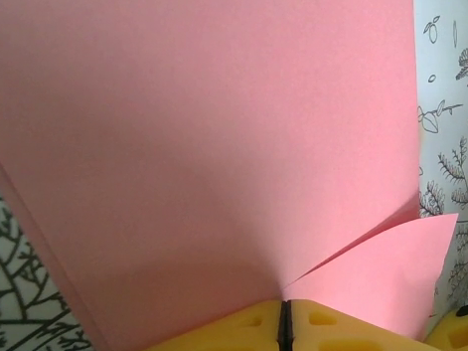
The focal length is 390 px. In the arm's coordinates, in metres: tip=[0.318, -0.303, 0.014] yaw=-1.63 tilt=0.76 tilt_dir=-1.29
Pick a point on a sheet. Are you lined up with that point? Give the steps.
Sheet: at (194, 105)
Where the gripper would land, going straight down: (279, 314)
Error right in the image ≈ -0.021 m
Error up in the image ≈ 0.051 m
Image right, in the arm's axes = (cos(yaw), sin(yaw)) = (cos(-1.63), sin(-1.63)) = (-0.059, -0.998)
Image up, in the arm's axes = (-sin(yaw), cos(yaw)) = (0.998, -0.059)
Move = error right · image right + error up · image up = -0.021 · (-0.059, -0.998) + 0.051 · (0.998, -0.059) = (0.052, 0.018) m
Goal = tip + move = (0.318, -0.303) + (0.052, 0.018) = (0.370, -0.285) m
Distance to move = √(0.052² + 0.018²) = 0.055 m
Lined up (within 0.02 m)? 0.055 ≥ 0.02, so no
